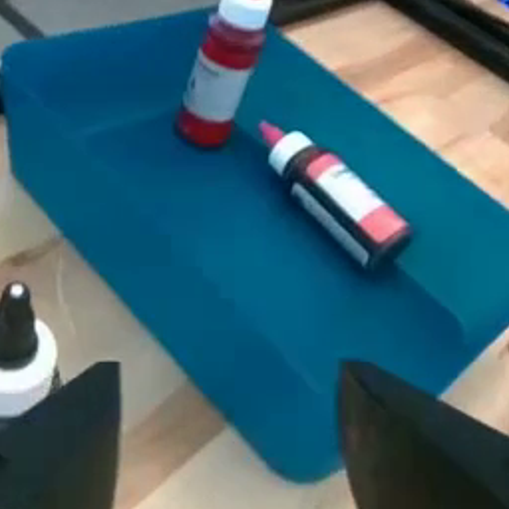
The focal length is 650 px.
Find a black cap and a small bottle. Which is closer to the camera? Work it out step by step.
Black cap: at (8, 337), depth ≈ 16.0 cm
Small bottle: at (350, 211), depth ≈ 36.7 cm
Comparison: 16.0 < 36.7
Closer: black cap
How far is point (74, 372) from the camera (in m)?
0.287
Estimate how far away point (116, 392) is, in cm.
10.1
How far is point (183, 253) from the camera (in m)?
0.257
